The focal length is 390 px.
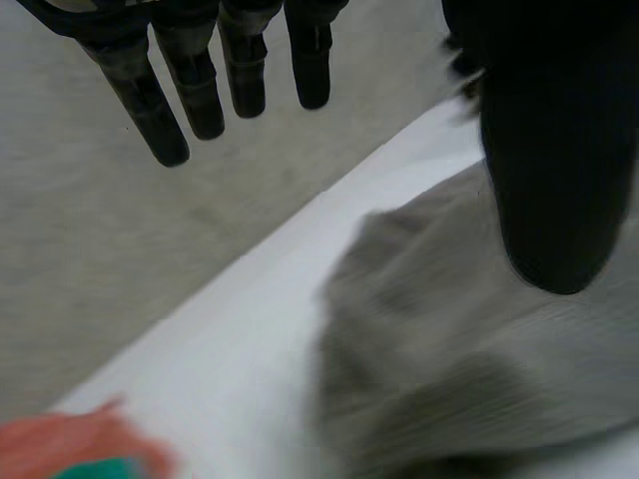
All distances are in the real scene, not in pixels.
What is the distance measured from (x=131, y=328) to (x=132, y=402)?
0.735ft

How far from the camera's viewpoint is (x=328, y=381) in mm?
284

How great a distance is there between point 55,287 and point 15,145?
21.2cm

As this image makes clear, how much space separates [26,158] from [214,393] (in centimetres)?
46.2

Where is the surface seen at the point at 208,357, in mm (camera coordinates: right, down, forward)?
(-123, 126, 428)

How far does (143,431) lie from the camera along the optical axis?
36.8cm

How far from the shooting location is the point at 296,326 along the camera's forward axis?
0.383 metres

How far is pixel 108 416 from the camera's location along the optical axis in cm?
36.8

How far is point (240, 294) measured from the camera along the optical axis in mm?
547

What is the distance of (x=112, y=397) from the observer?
1.587 feet

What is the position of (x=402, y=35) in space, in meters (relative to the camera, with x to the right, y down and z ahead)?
(0.196, -0.494, 0.926)

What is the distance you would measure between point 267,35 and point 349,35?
0.201 metres

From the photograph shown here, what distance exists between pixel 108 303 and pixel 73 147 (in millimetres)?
247

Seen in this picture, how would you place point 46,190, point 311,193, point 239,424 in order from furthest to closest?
point 311,193
point 46,190
point 239,424

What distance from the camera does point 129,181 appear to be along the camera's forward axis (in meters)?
0.630

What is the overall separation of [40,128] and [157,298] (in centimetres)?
30.8

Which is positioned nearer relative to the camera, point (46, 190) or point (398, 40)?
point (46, 190)

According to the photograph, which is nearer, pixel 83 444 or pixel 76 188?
pixel 83 444

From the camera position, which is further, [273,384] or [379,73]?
[379,73]

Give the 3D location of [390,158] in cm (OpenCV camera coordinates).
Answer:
(13.3, -16.1, 74.3)

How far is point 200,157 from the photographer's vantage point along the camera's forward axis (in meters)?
0.688

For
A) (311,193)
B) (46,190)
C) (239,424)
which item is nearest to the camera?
(239,424)

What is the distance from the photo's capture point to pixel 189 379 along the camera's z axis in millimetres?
409
